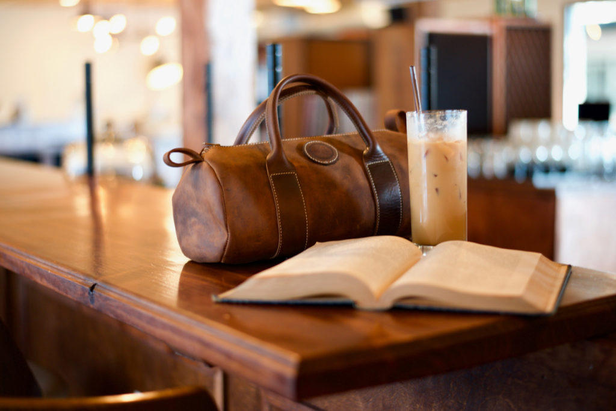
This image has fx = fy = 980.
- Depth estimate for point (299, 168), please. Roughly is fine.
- about 115 centimeters
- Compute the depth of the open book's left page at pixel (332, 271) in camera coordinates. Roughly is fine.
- about 90 centimeters
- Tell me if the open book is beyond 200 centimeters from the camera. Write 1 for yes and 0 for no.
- 0
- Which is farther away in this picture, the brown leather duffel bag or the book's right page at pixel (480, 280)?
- the brown leather duffel bag
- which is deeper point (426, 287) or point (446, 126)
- point (446, 126)
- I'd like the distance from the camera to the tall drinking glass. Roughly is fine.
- about 112 centimeters
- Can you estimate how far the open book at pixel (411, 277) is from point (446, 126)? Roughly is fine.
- about 27 centimeters
